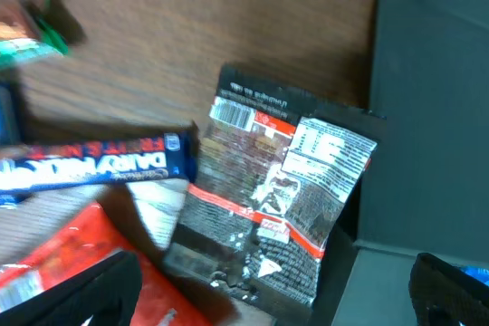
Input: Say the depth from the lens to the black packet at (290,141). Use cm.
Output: 19.3 centimeters.
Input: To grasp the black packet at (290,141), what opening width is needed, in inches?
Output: 3.9 inches.
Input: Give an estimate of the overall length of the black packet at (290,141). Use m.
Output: 0.159 meters.
